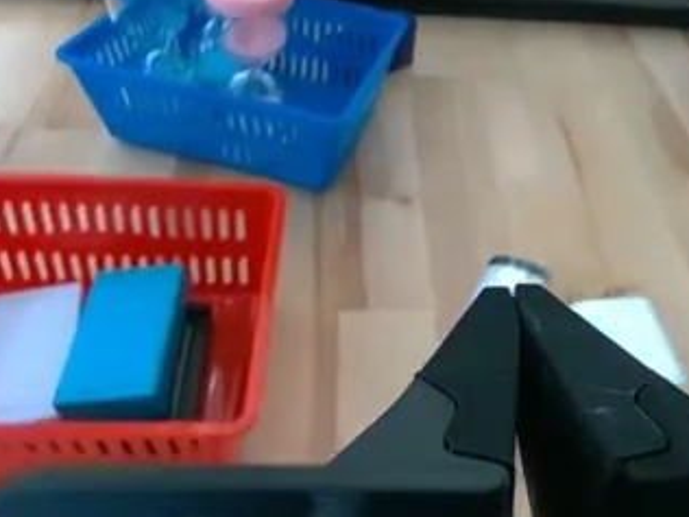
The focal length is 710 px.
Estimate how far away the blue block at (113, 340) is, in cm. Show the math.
Actual size: about 3.6 cm
Opposite edges: (76, 336), (175, 349)
Size in pixels = sqrt((175 - 76)^2 + (349 - 336)^2) = 100 px
Depth = focal length * actual size / size in pixels = 710 * 3.6 / 100 = 25.6 cm
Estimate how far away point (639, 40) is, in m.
0.534
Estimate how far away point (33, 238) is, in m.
0.286
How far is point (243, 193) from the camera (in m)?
0.284
